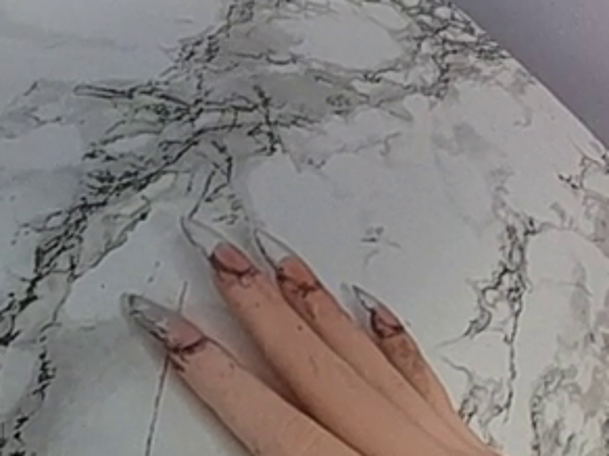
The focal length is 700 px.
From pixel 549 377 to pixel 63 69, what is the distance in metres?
0.214

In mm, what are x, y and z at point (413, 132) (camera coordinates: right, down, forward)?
(50, -44, 318)

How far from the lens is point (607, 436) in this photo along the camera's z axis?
0.851ft

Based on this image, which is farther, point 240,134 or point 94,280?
point 240,134

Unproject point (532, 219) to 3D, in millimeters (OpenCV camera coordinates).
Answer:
(110, -5, 327)

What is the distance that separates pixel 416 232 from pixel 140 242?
11.4 cm

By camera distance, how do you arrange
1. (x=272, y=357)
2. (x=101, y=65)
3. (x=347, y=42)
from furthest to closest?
(x=347, y=42)
(x=101, y=65)
(x=272, y=357)

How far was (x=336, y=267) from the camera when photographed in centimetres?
23.7

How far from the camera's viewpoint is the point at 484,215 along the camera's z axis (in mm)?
305

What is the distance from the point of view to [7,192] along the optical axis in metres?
0.188

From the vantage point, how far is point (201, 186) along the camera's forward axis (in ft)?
0.748

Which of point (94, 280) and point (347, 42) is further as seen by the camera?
point (347, 42)

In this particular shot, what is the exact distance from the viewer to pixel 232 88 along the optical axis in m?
0.269

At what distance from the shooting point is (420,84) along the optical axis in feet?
1.148

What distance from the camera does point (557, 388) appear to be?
26.0cm

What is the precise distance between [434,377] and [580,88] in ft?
1.141

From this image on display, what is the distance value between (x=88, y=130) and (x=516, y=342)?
17.5 centimetres

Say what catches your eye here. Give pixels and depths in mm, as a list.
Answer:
- index nail [153,315]: 184 mm
